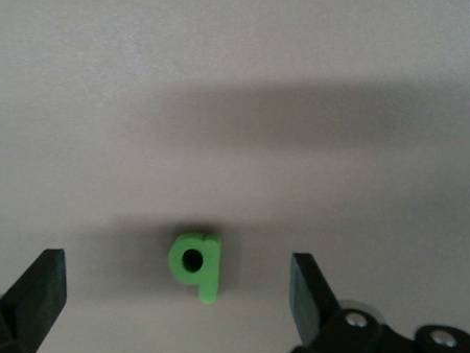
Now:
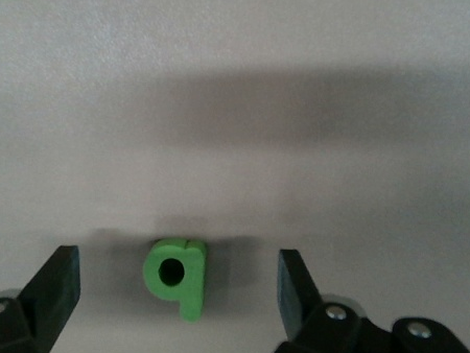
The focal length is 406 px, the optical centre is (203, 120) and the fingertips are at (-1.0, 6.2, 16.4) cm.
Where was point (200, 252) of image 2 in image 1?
[216, 243]
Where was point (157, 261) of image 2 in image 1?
[179, 252]
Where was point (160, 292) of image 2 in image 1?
[182, 278]
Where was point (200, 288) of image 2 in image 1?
[216, 274]
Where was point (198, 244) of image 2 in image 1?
[215, 237]
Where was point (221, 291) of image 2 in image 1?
[235, 276]
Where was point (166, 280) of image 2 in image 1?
[187, 267]
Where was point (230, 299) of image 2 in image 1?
[242, 282]
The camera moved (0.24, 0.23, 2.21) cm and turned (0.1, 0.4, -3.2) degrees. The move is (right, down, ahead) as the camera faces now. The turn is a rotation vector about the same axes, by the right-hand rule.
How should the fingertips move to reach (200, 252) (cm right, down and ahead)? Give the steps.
Match in image 1: (216, 243)
Lens distortion: small
Corrected for the turn = (216, 243) rotated by (-0.1, -0.4, 3.2) degrees = (206, 244)
Parallax in y = 244 - 252 = -8 px, too small to triangulate
Depth: about 16.0 cm
Right of the camera = (x - centre x) * depth / focal length = (200 - 203) * 16.0 / 406 = -0.1 cm
Down from the camera = (y - centre y) * depth / focal length = (252 - 120) * 16.0 / 406 = 5.2 cm
From the fingertips = (right, down, depth) - fingertips = (-0.1, 5.2, 16.0) - (-1.0, 6.2, 16.4) = (0.9, -1.0, -0.4) cm
Between the fingers? maybe
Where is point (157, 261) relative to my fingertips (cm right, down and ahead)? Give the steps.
Match in image 1: (179, 252)
Lens distortion: small, but there's too little parallax to triangulate reliably
Depth: about 16.2 cm
Right of the camera = (x - centre x) * depth / focal length = (157 - 203) * 16.2 / 406 = -1.8 cm
Down from the camera = (y - centre y) * depth / focal length = (261 - 120) * 16.2 / 406 = 5.6 cm
From the fingertips = (right, down, depth) - fingertips = (-1.8, 5.6, 16.2) - (-1.0, 6.2, 16.4) = (-0.8, -0.6, -0.2) cm
Between the fingers? yes
